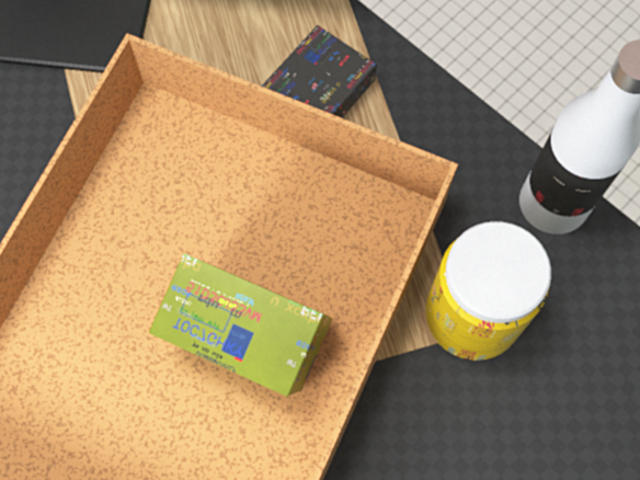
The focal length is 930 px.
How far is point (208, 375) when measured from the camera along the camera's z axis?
2.471 ft

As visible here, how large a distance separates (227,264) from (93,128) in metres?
0.163

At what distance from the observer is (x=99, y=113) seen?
783 mm

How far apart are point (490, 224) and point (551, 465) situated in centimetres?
20.7

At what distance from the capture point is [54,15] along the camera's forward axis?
866mm

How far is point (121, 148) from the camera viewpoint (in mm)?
825

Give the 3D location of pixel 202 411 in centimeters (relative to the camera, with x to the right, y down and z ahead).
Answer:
(-9.5, 13.8, 74.3)

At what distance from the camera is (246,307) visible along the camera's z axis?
68.0cm

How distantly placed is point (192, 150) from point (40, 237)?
154 mm

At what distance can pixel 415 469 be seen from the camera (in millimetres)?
733

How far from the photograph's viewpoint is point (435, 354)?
0.766m

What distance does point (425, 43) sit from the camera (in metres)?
1.685

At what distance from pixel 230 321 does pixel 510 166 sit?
0.303 m

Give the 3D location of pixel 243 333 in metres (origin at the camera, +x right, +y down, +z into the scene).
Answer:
(-0.056, 0.069, 0.678)

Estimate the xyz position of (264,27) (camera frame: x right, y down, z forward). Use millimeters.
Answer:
(-52, -200, 873)

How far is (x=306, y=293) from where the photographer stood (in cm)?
77.8
